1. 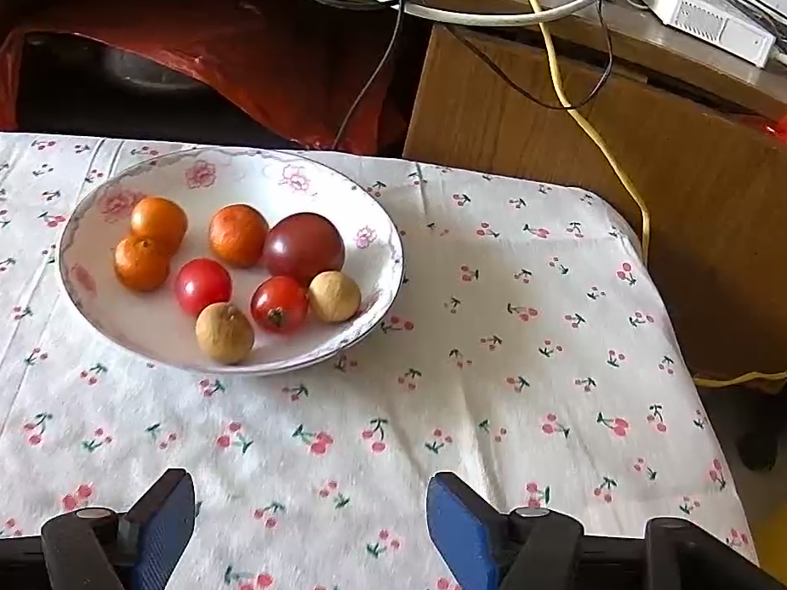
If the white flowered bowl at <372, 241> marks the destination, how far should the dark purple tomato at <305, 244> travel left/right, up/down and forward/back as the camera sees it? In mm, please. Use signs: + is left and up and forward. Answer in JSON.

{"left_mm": -37, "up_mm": 6, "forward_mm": 33}

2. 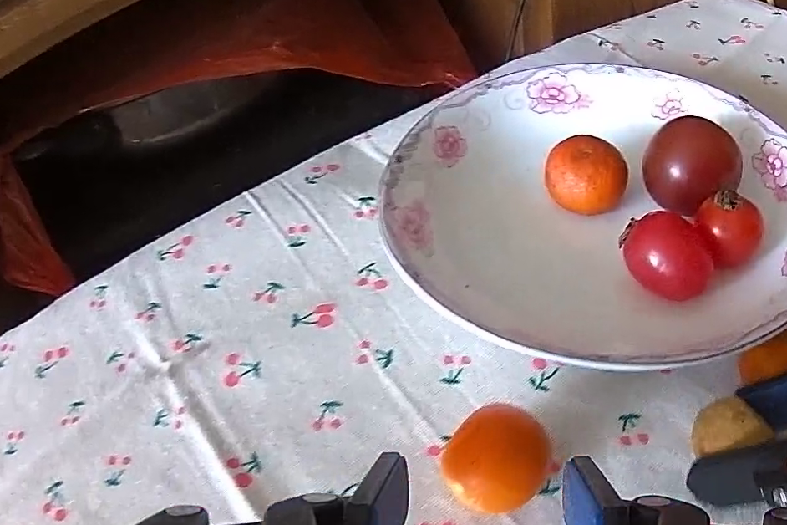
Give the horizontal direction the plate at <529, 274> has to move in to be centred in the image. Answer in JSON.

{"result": "left"}

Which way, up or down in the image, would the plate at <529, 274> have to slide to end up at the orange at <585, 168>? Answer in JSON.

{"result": "up"}

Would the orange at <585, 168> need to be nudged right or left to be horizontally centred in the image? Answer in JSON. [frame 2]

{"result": "left"}

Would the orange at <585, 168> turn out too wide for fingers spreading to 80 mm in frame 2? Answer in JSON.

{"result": false}

